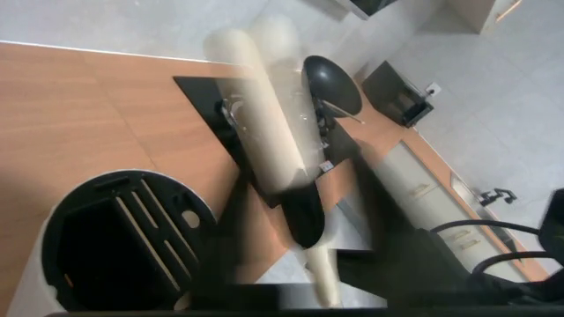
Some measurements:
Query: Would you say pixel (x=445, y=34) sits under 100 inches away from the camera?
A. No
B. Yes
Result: B.
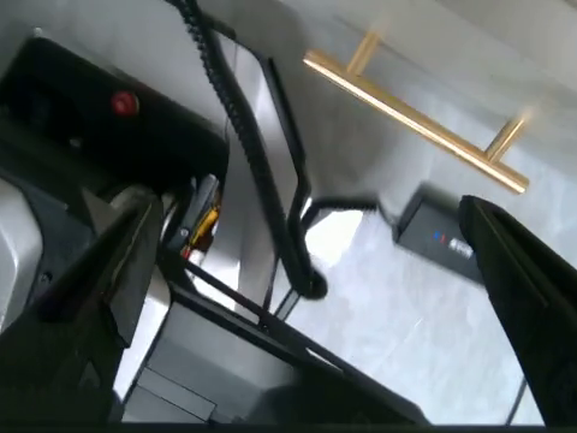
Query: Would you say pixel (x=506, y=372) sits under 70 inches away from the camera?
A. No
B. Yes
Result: B.
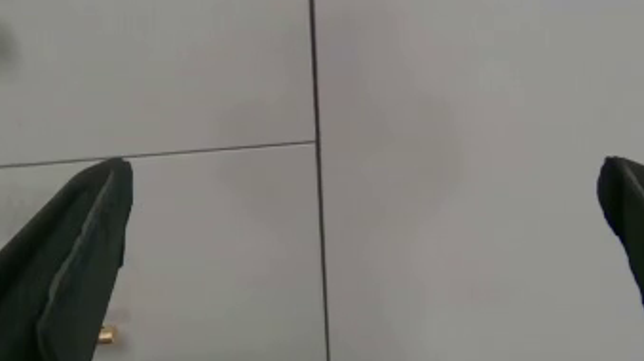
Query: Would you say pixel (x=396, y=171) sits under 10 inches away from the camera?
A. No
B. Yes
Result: A.
